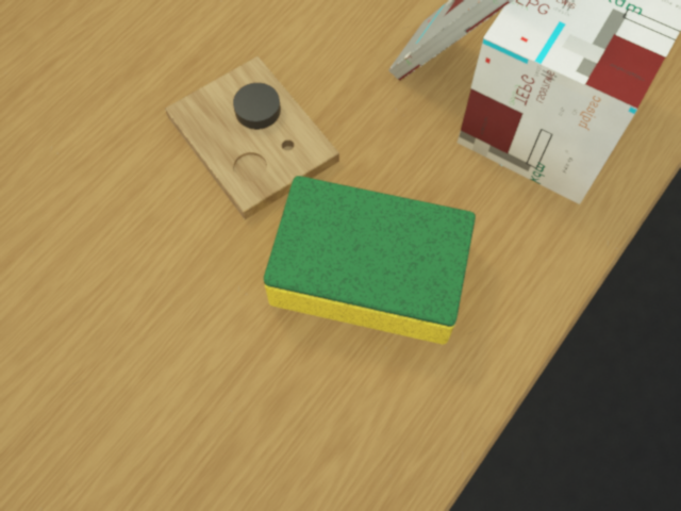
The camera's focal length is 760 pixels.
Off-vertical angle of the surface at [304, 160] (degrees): 90°
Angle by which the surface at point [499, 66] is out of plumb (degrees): 0°
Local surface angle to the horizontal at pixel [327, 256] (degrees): 0°
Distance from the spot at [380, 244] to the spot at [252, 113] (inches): 5 in
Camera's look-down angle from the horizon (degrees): 66°
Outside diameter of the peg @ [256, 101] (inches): 1 in
